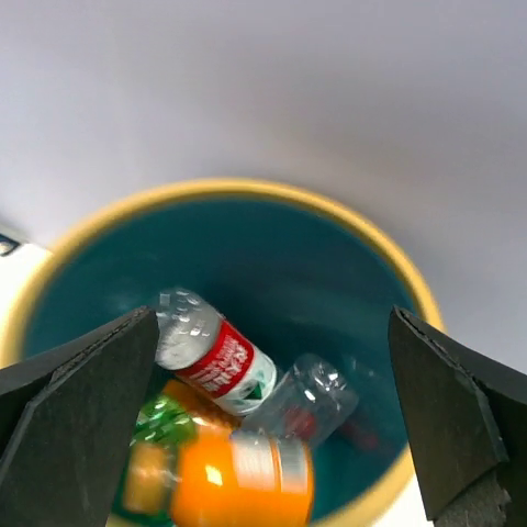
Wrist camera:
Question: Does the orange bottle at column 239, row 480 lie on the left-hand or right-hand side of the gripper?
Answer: left

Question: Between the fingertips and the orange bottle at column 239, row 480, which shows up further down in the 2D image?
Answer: the orange bottle at column 239, row 480

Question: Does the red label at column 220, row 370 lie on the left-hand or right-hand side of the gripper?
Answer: left

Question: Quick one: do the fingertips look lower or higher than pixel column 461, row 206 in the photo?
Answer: lower

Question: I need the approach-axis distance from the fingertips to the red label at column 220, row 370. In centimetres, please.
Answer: 7.2

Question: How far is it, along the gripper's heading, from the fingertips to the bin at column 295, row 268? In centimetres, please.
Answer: 13.7

